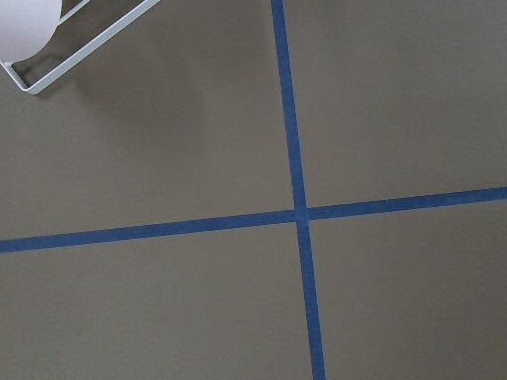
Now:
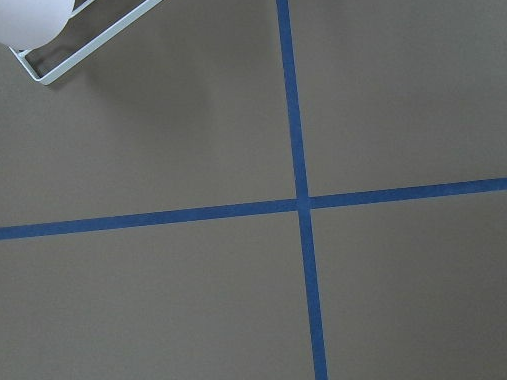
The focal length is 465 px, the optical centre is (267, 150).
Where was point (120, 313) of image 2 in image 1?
[114, 329]
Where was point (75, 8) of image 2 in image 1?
[63, 15]
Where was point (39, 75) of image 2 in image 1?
[27, 84]
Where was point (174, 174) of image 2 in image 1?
[168, 186]
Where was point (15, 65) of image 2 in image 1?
[1, 74]
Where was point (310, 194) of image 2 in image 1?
[308, 205]
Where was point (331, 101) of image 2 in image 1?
[329, 109]
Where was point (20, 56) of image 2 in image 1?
[6, 65]
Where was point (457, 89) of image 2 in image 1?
[458, 96]
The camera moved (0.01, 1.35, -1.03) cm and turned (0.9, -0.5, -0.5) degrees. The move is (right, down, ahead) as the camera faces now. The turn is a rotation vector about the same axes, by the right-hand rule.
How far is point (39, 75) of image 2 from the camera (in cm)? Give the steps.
In image 1: (27, 84)
Lens distortion: small
With the camera's turn undone = (27, 84) rotated by (-0.9, 0.5, 0.5) degrees = (33, 90)
Disparity in y = 90 − 75 = 15 px
Pixels from centre = 90 − 150 = -60 px
Depth = (focal length × move down − pixels from centre × move ahead) ÷ disparity = (465 × 1.35 − (-60) × (-1.03)) ÷ 15 = (627.75 − 61.8) ÷ 15 = 565.95 ÷ 15 = 37.7 cm
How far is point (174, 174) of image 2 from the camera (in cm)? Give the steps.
In image 1: (168, 186)
Lens distortion: small
With the camera's turn undone = (168, 186) rotated by (-0.9, 0.5, 0.5) degrees = (172, 192)
Disparity in y = 192 − 174 = 18 px
Pixels from centre = 192 − 150 = 42 px
Depth = (focal length × move down − pixels from centre × move ahead) ÷ disparity = (465 × 1.35 − 42 × (-1.03)) ÷ 18 = (627.75 − (-43.26)) ÷ 18 = 671.01 ÷ 18 = 37.3 cm
